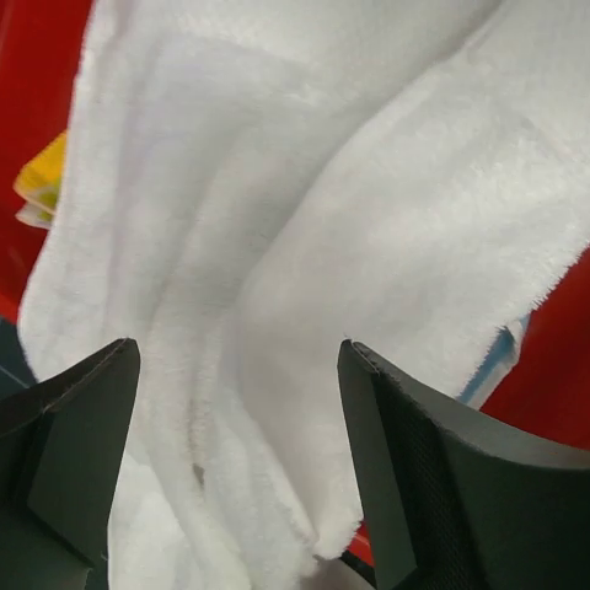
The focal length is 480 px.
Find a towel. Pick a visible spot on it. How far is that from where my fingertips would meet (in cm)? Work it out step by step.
Where the fingertips would meet: pixel (236, 352), depth ~ 14.9 cm
Towel: pixel (299, 177), depth ~ 21.0 cm
Forward = object depth - fingertip depth = 21.0 - 14.9 = 6.1 cm
Right of the fingertips ~ 2.6 cm
Down from the fingertips ~ -6.9 cm
Straight-line distance = sqrt(forward**2 + right**2 + down**2) = sqrt(6.1**2 + 2.6**2 + (-6.9)**2) = 9.6 cm
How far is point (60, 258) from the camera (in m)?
0.251
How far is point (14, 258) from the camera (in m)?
0.298
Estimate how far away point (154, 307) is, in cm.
23.3
